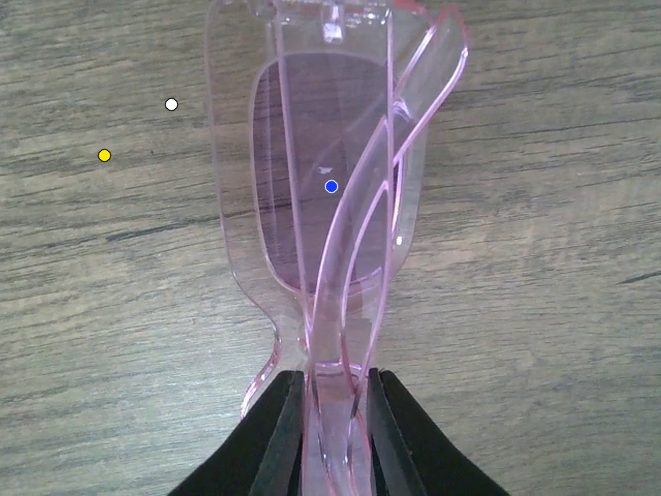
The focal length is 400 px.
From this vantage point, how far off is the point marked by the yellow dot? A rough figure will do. 13 cm
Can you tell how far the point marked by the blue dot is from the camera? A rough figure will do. 14 cm
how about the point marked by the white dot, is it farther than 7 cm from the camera Yes
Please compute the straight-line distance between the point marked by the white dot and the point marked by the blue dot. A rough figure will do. 6 cm
